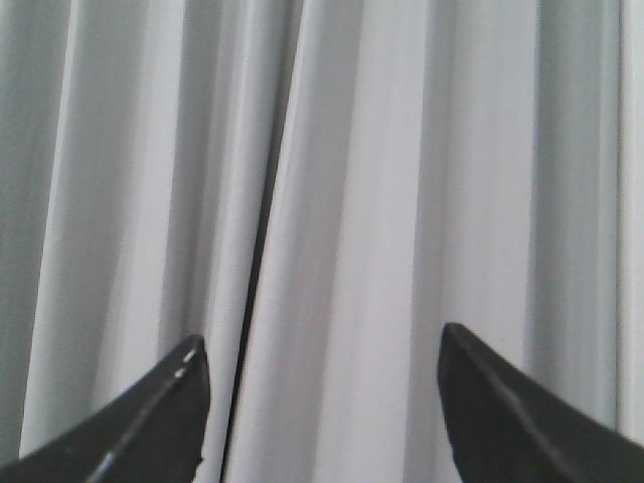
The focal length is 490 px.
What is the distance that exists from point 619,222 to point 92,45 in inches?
28.57

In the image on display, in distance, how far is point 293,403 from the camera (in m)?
0.658

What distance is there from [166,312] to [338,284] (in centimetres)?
22.6

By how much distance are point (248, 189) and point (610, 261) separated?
0.494 metres

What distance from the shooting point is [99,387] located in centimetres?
65.8

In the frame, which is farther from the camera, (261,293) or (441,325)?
(441,325)

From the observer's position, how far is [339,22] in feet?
2.209

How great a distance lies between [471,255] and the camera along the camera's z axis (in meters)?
0.692

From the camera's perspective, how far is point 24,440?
0.602 m

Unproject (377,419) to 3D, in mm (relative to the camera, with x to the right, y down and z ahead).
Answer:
(77, 248, 654)

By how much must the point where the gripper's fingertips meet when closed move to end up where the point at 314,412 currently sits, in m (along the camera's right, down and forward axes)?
(-0.009, 0.215, 0.558)

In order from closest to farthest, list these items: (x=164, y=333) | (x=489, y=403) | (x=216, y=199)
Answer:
(x=489, y=403) < (x=164, y=333) < (x=216, y=199)

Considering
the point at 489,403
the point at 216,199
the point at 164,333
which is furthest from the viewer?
the point at 216,199

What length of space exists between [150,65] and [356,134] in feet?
0.941

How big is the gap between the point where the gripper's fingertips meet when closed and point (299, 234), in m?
0.530

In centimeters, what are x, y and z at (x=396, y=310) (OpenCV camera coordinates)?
(10.3, 10.6, 65.2)

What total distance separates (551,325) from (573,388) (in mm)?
87

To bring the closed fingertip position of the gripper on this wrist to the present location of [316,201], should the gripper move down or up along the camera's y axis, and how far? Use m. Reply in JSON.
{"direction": "up", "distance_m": 0.069}

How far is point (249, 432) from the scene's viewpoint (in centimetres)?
62.7

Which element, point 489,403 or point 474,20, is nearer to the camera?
point 489,403

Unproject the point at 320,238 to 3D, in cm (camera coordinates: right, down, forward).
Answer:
(0.2, 1.2, 66.5)

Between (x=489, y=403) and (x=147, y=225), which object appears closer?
(x=489, y=403)

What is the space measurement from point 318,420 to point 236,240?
0.885 feet

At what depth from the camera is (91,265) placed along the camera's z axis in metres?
0.649

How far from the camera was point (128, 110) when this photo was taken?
65.6 cm

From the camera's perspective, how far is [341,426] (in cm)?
66.8

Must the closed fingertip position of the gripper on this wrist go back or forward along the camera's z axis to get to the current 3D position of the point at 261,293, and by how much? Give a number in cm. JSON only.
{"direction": "forward", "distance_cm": 51.9}
